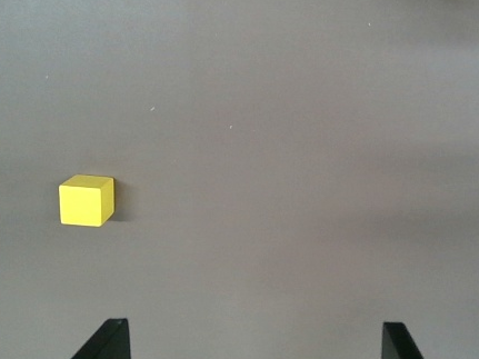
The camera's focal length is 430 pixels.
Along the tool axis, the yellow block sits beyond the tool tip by 35.1 cm.
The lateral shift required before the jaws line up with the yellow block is 22.6 cm to the left.
